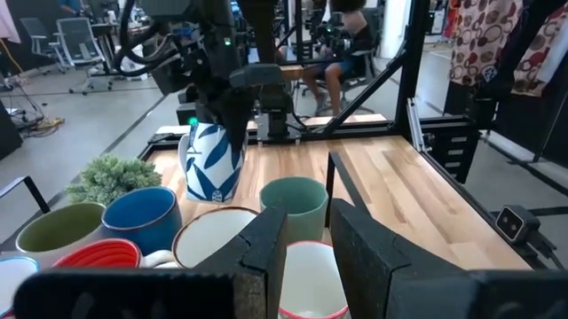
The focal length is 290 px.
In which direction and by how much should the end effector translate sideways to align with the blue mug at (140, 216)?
left: 20.5cm
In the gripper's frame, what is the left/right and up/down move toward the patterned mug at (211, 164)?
left: 11.0cm, then down: 7.8cm
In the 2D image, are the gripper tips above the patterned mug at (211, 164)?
no
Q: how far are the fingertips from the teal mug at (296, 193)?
30.2cm
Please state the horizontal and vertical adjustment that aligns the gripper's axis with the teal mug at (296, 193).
right: 0.4cm, then down: 12.7cm
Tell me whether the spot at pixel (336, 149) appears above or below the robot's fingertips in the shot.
above
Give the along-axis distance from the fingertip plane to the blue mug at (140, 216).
23.7cm
